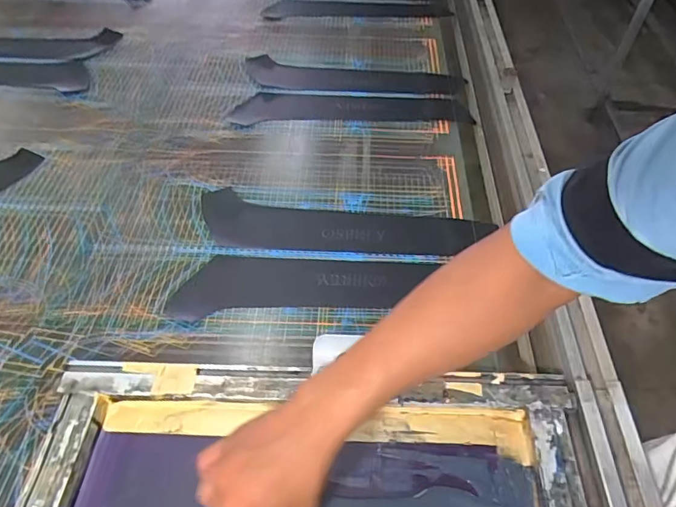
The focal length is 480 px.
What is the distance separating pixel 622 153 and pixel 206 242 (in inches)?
21.15

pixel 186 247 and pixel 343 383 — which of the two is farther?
pixel 186 247

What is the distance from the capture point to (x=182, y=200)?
0.734 m

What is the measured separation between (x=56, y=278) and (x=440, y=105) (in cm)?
68.6

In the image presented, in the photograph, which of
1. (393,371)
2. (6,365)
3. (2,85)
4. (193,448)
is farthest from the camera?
(2,85)

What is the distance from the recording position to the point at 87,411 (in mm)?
507

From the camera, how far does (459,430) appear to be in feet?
1.689

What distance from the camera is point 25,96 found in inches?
34.74

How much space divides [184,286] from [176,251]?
65 mm

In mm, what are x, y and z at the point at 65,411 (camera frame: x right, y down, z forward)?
(-283, 165, 510)

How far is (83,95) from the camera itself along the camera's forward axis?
889 millimetres

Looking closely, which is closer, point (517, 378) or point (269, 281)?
point (517, 378)

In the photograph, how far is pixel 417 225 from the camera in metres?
0.705

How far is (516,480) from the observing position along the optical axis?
478mm

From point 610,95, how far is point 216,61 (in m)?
1.983

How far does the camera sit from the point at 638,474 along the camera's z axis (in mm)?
479

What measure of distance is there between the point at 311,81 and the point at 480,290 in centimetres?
70.9

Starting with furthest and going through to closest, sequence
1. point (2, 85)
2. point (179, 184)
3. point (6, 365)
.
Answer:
point (2, 85) → point (179, 184) → point (6, 365)

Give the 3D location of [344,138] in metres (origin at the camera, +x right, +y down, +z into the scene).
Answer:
(0.013, -0.200, 0.829)

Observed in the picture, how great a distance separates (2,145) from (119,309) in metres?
0.412

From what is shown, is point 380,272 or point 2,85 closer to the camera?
point 380,272

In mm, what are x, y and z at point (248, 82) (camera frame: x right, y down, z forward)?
(-167, -322, 908)

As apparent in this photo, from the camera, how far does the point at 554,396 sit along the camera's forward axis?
50.8 cm
